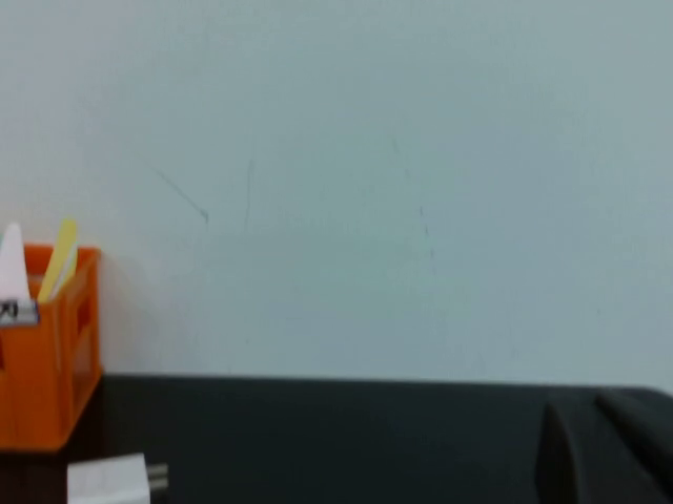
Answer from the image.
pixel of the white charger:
110,480
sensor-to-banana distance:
can't see any banana
